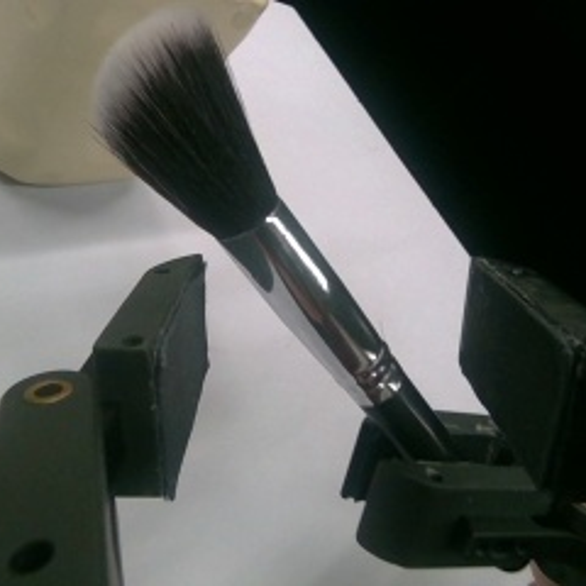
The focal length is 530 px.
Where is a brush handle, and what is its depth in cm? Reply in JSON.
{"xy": [274, 250], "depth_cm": 9.4}
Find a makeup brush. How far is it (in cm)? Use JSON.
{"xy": [174, 128], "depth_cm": 8.1}
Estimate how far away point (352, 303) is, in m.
0.104
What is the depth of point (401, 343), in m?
0.333
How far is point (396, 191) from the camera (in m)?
0.439
